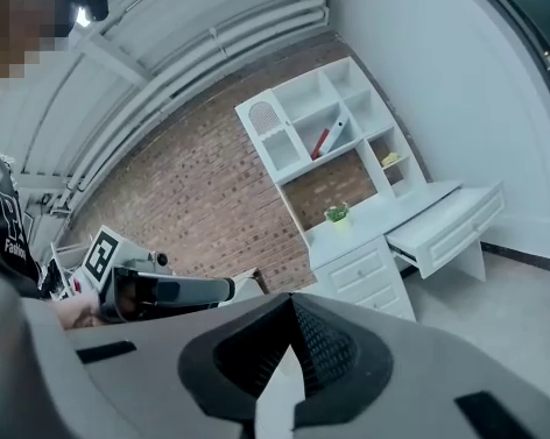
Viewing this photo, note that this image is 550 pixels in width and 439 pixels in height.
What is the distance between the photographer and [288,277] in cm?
157.2

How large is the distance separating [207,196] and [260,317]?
5.498 ft

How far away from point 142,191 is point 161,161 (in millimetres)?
419

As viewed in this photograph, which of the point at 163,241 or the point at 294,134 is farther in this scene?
the point at 163,241

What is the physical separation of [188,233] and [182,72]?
1527 mm

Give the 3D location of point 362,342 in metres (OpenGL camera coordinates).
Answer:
(0.033, -0.049, -0.056)

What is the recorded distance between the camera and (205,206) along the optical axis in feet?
5.353

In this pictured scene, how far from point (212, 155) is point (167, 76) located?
2.717 feet

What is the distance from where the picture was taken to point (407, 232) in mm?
677

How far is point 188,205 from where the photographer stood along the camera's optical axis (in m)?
1.662

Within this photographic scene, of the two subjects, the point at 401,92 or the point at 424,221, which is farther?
the point at 401,92

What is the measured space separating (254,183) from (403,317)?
58.54 inches

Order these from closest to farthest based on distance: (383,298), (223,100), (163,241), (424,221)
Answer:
(424,221) → (383,298) → (223,100) → (163,241)

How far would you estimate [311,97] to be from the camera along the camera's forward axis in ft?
4.256

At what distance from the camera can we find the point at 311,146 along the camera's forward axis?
133.9 centimetres

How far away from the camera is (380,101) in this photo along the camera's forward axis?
1000 millimetres

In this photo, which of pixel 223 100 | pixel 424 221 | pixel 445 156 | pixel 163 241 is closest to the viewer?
pixel 424 221

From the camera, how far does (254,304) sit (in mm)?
102

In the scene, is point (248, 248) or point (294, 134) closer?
point (294, 134)

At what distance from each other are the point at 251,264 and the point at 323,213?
80.8 centimetres

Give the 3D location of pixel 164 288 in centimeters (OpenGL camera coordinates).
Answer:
(-10.7, -6.6, -15.2)

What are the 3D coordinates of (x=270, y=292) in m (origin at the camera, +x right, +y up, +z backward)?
(-0.046, -0.697, -1.611)

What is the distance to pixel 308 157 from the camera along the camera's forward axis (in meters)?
1.121
